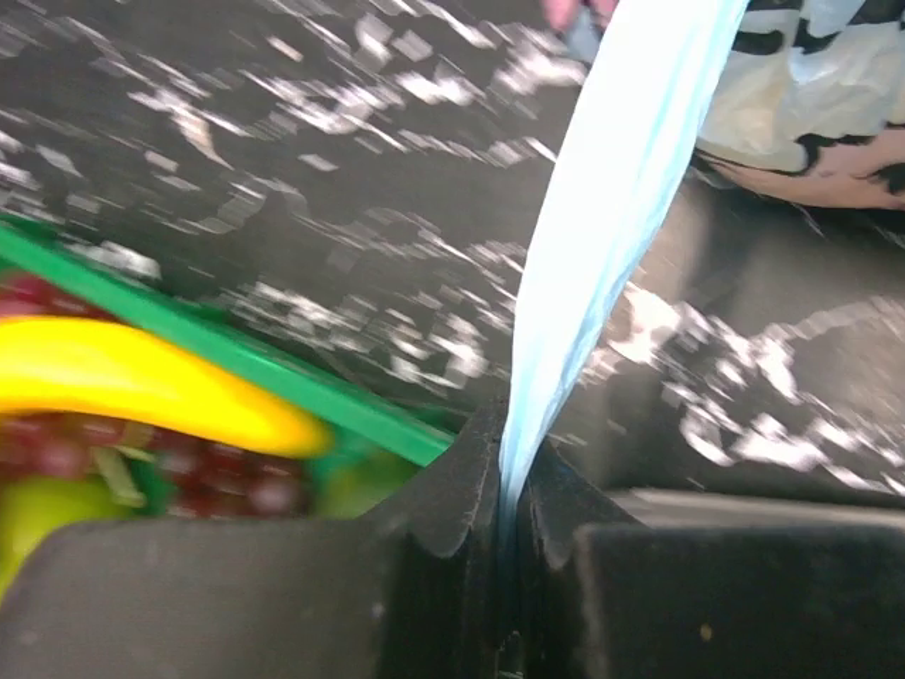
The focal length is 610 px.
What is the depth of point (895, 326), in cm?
22.4
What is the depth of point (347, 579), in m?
0.032
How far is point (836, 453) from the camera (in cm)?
23.0
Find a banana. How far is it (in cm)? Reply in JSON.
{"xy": [13, 367], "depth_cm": 22.9}
